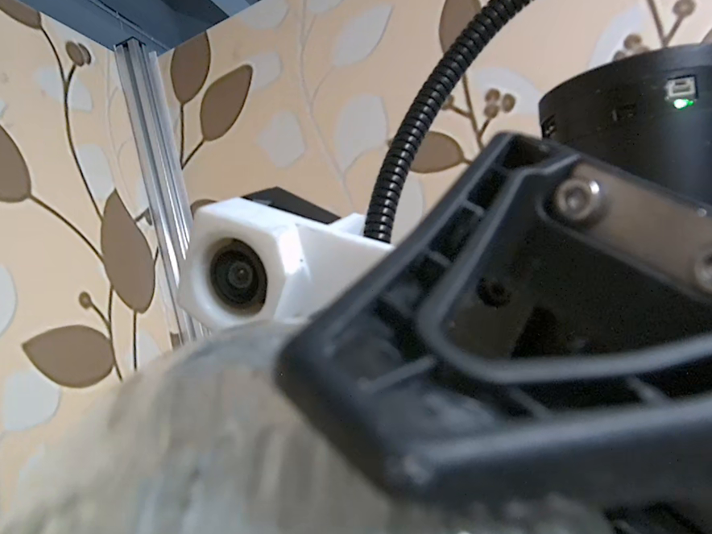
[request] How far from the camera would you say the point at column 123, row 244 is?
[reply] 60.1cm
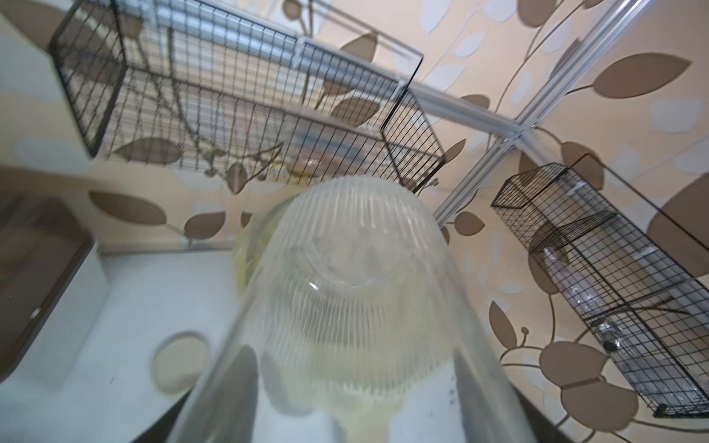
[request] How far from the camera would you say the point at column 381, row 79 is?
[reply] 38.2cm
